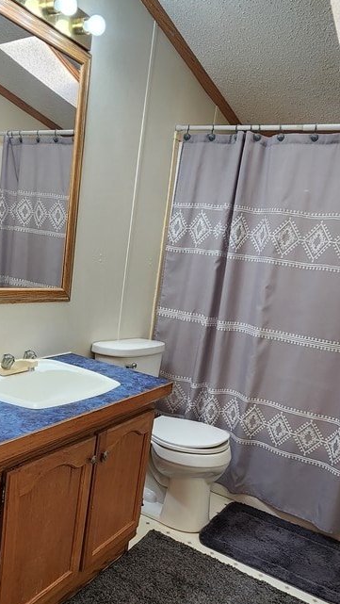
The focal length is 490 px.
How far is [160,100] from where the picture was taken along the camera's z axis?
8.19ft

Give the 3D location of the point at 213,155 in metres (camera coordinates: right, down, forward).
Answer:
(0.22, -0.74, 2.63)

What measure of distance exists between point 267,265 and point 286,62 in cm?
94

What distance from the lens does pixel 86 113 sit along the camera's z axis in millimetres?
2042

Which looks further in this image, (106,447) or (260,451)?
(260,451)

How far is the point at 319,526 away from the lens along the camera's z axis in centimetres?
238

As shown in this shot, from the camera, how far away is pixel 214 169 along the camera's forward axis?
2635 millimetres

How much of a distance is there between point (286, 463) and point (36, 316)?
147 cm

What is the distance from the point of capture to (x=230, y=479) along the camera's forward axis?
8.60 ft

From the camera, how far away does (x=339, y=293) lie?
7.71 ft

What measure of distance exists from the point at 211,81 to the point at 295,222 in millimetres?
926

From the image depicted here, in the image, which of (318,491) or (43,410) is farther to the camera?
(318,491)

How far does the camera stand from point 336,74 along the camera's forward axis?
249 centimetres

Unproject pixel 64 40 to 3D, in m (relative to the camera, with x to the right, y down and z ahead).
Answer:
(-0.39, -0.94, 1.90)

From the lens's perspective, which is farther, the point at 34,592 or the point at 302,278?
the point at 302,278

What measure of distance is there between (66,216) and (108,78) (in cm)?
61

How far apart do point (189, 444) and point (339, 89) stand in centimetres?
188

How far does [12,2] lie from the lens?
169cm

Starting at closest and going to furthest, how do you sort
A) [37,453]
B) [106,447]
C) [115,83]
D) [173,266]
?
[37,453] → [106,447] → [115,83] → [173,266]

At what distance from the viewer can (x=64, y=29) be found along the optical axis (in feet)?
6.19

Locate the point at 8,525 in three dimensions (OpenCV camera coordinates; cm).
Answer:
(-43, 60, 124)

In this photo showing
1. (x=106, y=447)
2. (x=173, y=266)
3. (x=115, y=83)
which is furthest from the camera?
(x=173, y=266)

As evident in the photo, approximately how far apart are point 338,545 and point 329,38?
7.64 feet
